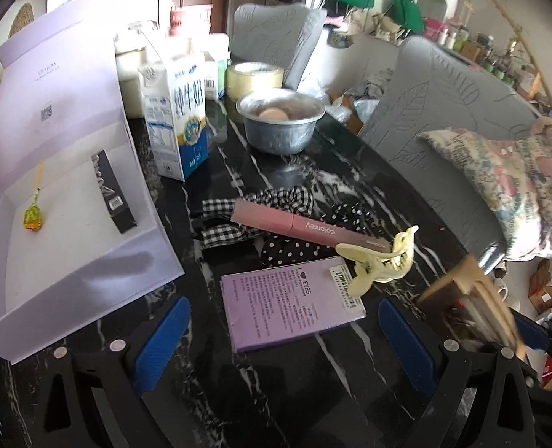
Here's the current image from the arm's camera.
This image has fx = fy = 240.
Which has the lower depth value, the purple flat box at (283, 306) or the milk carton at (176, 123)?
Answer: The purple flat box
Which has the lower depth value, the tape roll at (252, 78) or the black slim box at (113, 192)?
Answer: The black slim box
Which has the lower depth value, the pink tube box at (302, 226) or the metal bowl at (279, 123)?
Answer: The pink tube box
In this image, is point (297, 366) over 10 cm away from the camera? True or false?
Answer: True
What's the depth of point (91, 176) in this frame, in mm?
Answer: 213 mm
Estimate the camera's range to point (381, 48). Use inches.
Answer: 59 in
